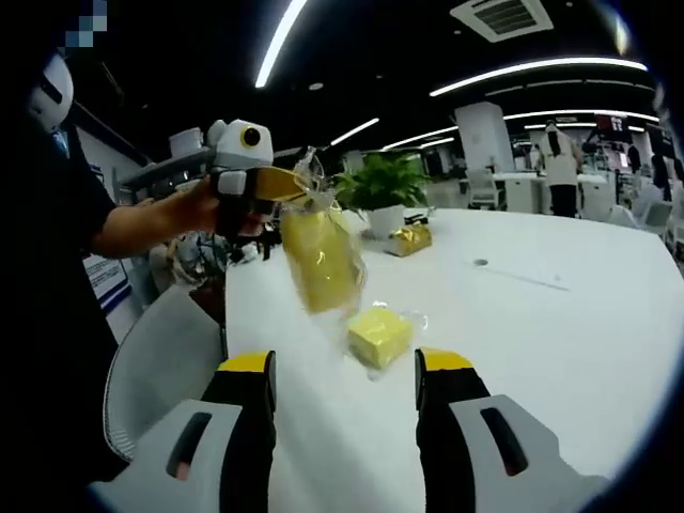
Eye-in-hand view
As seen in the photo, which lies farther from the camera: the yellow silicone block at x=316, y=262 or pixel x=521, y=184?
Pixel x=521, y=184.
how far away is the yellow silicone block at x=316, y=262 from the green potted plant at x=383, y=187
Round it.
70 cm.
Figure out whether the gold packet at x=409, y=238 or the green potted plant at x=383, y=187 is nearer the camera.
The gold packet.
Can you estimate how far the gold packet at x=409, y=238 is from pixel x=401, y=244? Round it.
3 cm.
